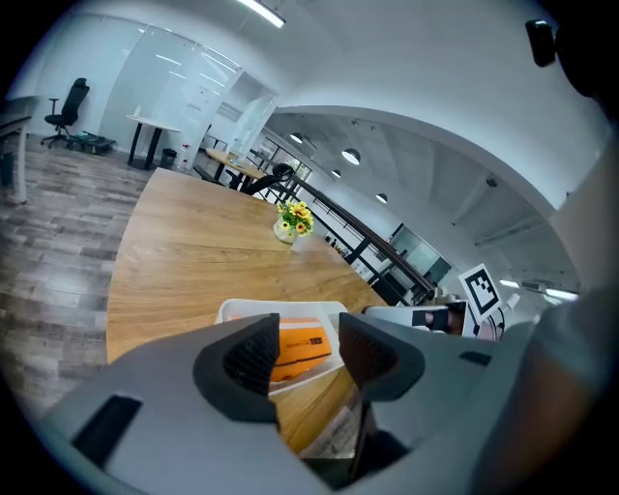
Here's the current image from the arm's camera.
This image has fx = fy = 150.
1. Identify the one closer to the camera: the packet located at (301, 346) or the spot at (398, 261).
The packet located at (301, 346).
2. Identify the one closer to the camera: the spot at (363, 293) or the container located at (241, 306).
The container located at (241, 306).
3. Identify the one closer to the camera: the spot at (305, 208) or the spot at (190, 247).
The spot at (190, 247).
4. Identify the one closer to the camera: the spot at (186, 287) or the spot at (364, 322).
The spot at (364, 322).
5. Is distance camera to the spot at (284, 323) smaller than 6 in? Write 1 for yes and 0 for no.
0
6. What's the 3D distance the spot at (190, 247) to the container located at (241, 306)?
9.7 in.
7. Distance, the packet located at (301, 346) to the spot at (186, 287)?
9.2 in.
